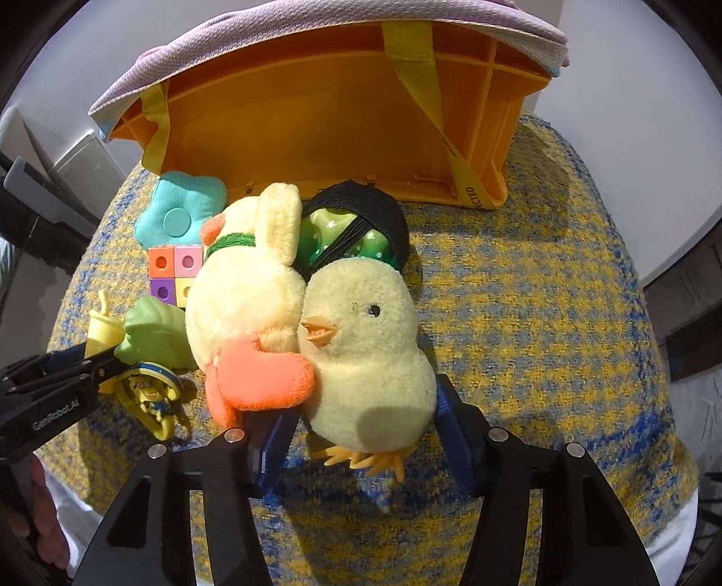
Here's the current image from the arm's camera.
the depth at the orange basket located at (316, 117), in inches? about 5.2 in
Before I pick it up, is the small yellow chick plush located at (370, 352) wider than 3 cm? yes
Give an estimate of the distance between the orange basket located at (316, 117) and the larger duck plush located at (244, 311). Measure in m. about 0.120 m
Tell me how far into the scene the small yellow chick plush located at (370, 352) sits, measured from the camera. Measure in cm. about 8.5 cm
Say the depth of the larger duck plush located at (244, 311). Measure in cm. about 9.6 cm
